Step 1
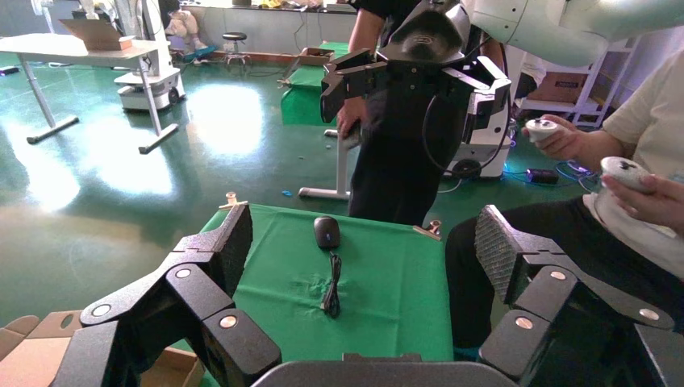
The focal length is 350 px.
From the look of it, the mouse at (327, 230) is 0.82 m from the camera.
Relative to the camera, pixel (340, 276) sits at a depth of 0.75 m.
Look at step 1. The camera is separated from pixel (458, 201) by 2.28 m.
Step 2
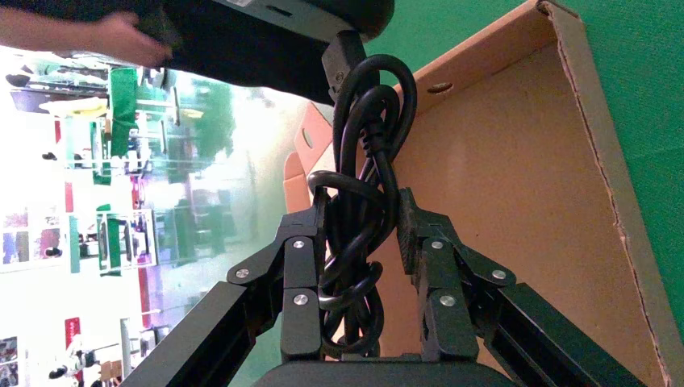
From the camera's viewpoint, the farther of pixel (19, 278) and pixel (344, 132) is pixel (19, 278).
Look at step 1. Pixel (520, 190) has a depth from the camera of 2.43 m.
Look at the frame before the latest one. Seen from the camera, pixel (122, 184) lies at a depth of 2.26 m.
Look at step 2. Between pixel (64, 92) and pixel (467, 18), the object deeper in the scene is pixel (64, 92).
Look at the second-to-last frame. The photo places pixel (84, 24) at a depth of 2.43 m.
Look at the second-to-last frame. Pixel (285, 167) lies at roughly 2.57 m from the camera.
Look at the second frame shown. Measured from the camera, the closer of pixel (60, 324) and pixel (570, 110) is pixel (570, 110).
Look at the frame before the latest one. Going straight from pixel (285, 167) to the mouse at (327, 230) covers 1.82 m.
